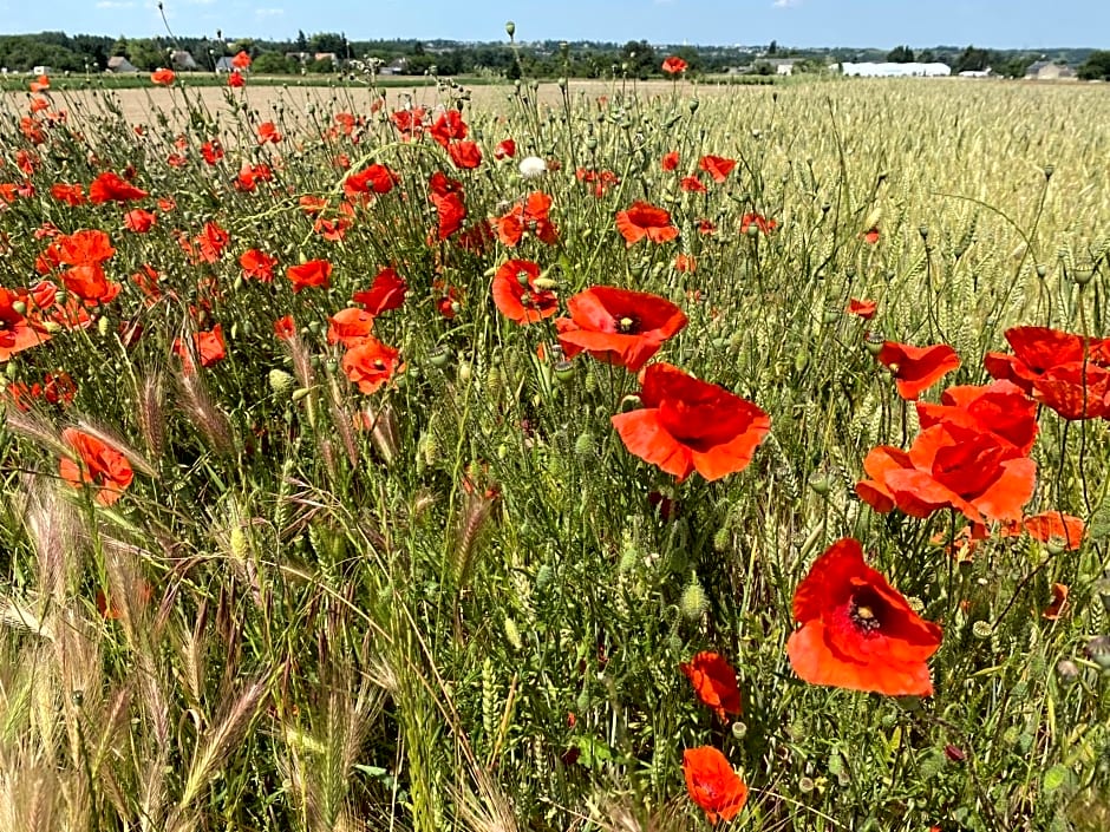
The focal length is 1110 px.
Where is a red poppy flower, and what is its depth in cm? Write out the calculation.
Location: (951, 476)
Endpoints: (859, 483), (1033, 476)
Span in the image = √((1033 − 859)² + (483 − 476)²) = 174 px
Physical span ≈ 8.3 cm
Depth = focal length × physical span / span in the image = 1110 × 8.3 / 174 = 52.9 cm
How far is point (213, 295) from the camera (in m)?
0.62
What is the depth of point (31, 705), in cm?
53.5
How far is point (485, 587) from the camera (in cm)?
55.4
